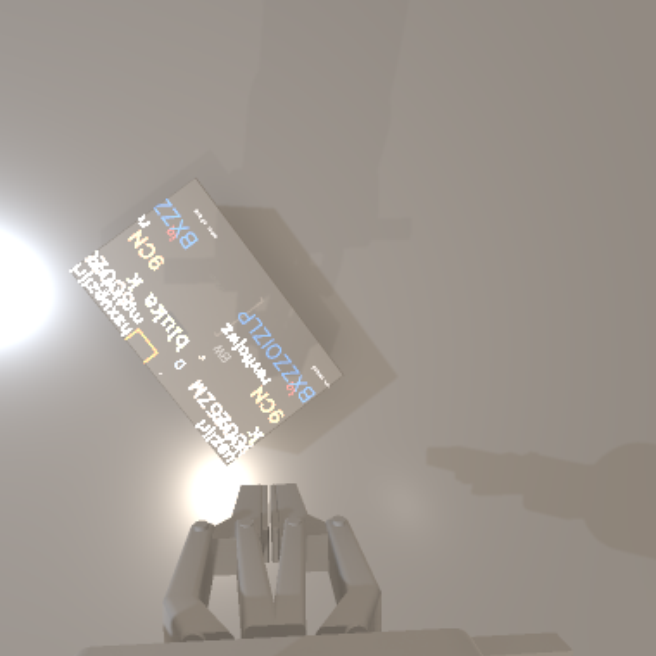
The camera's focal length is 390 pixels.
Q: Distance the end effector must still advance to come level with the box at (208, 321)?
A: 0.082 m.
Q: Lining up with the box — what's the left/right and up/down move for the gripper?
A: Left 0.036 m; up 0.075 m.
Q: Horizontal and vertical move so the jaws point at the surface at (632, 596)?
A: Right 0.318 m; down 0.164 m.
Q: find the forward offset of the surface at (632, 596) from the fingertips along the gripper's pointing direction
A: 0.144 m.
